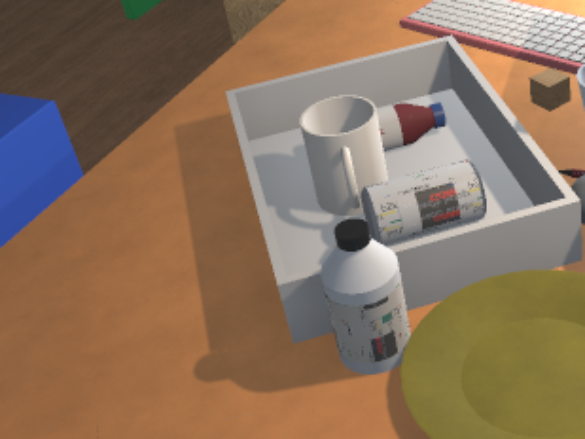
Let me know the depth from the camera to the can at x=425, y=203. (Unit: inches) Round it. approximately 39 in
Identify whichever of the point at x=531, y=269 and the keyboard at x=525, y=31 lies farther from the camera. the keyboard at x=525, y=31
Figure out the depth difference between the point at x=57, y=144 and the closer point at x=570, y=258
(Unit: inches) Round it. approximately 45 in
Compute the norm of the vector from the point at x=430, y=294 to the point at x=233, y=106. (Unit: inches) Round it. approximately 15 in
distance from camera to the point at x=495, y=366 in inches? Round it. approximately 33 in
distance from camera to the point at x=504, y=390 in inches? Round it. approximately 32 in
